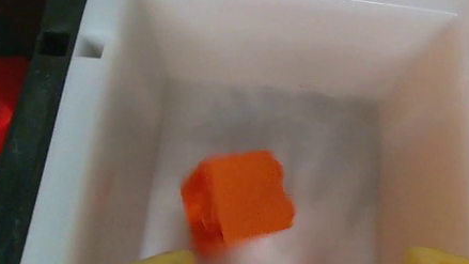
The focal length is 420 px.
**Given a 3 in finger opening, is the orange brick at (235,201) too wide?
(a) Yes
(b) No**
b

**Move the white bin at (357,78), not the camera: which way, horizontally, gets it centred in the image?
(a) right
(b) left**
b

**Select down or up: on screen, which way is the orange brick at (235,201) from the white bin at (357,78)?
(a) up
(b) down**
b

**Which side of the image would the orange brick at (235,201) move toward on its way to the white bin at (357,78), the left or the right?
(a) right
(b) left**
a

